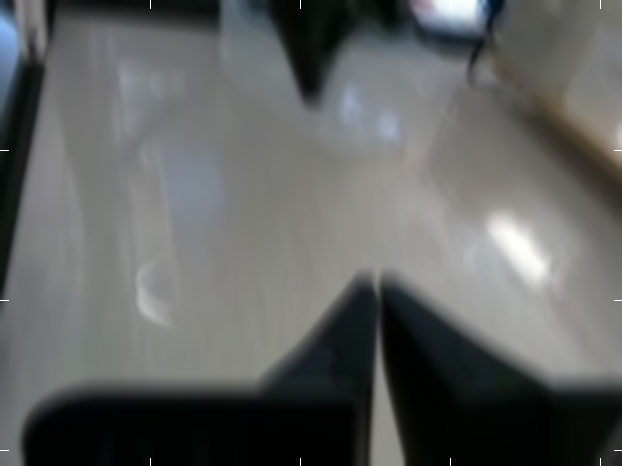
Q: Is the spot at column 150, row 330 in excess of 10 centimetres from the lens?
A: Yes.
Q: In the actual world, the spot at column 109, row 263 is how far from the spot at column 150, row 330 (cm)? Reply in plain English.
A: They're about 5.3 centimetres apart.
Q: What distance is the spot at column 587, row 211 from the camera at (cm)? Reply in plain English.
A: 38.9 centimetres from the camera.
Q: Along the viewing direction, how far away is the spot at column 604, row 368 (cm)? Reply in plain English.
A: Roughly 25.6 centimetres.
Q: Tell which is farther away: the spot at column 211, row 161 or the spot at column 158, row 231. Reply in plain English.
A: That's the spot at column 211, row 161.
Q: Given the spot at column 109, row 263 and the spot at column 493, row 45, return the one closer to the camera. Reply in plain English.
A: That's the spot at column 109, row 263.
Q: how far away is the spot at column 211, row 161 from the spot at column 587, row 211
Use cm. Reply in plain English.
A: Straight line: 35.4 centimetres.
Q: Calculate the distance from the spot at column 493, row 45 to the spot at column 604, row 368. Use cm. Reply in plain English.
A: Just about 41.3 centimetres.
